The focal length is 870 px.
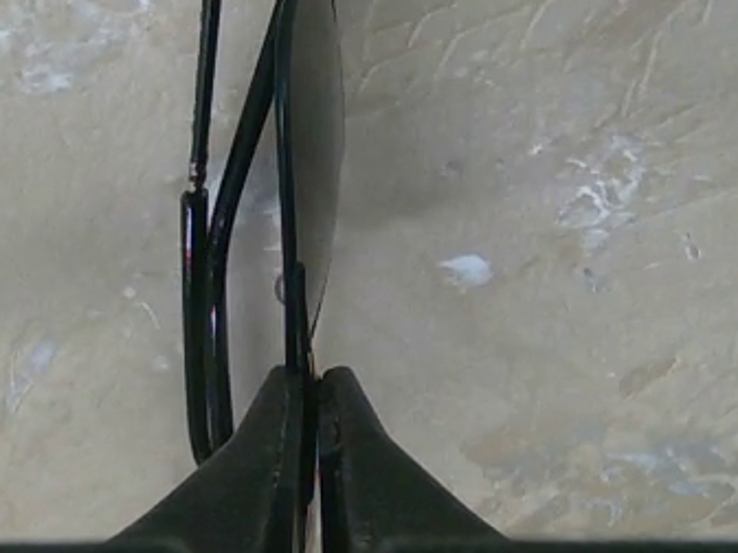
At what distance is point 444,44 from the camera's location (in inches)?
6.25

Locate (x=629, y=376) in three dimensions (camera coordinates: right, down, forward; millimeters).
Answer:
(58, 22, 194)

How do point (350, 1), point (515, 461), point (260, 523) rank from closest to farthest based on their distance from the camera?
point (260, 523) < point (350, 1) < point (515, 461)

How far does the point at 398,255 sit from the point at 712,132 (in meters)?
0.065

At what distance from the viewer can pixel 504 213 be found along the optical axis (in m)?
0.175

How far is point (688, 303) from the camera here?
0.186 m

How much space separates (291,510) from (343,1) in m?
0.100

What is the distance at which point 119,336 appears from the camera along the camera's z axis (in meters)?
0.188

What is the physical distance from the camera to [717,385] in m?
0.196

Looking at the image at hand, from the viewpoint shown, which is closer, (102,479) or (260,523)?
(260,523)

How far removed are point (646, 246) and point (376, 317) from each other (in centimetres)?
5.8

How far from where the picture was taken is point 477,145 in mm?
168

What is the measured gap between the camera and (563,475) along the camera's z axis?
0.683 ft

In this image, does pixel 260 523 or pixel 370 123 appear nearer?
pixel 260 523

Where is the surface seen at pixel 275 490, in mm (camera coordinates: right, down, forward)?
(-10, 23, 91)

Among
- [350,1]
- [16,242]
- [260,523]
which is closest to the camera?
[260,523]

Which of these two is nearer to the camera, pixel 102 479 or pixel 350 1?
pixel 350 1

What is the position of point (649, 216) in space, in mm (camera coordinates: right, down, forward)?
(56, -12, 176)

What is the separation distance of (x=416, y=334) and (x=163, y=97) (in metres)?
0.072

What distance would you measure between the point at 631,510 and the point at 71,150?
0.156 metres

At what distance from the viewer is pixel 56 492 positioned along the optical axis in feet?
0.689

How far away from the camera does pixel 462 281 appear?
183 millimetres
